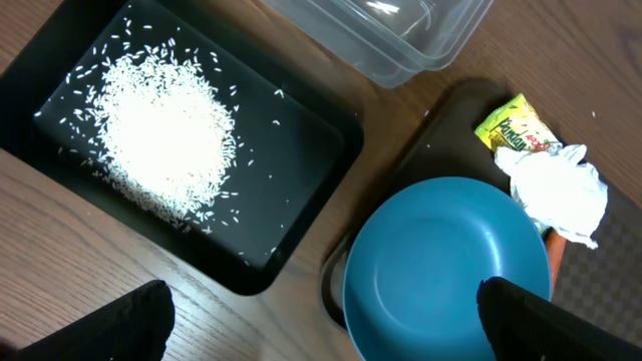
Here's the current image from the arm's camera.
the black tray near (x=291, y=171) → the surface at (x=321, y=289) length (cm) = 12.0
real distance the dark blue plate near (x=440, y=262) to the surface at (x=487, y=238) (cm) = 5.4
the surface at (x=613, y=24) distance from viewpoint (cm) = 38.8
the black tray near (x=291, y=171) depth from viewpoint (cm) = 32.2
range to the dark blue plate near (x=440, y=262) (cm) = 33.9
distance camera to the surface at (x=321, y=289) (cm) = 32.2
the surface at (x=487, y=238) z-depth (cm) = 33.8
